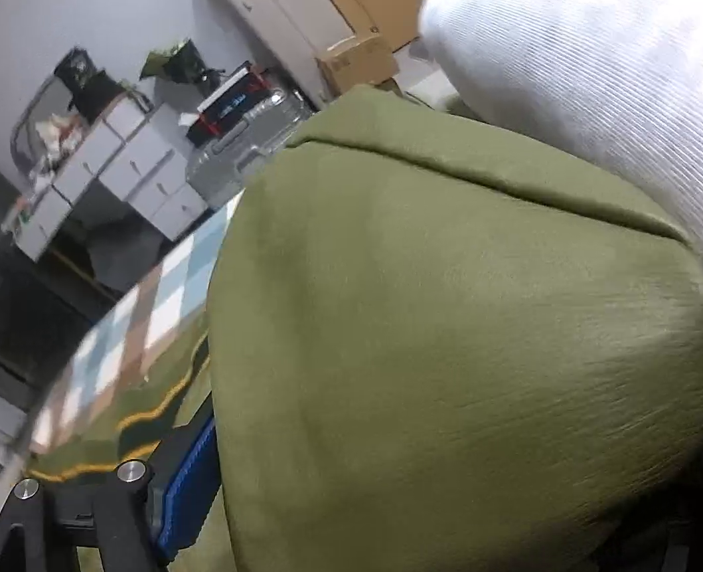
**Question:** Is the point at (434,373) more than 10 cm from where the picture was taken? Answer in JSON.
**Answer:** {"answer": false}

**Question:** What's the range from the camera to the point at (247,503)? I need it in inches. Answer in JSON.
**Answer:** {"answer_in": 3.2}

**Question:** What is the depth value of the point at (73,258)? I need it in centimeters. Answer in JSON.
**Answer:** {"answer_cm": 173.1}

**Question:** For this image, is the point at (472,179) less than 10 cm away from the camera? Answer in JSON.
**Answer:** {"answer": true}

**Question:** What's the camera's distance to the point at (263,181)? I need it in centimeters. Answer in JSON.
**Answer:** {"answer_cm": 14.0}

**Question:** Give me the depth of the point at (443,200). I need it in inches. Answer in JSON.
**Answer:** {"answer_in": 3.2}

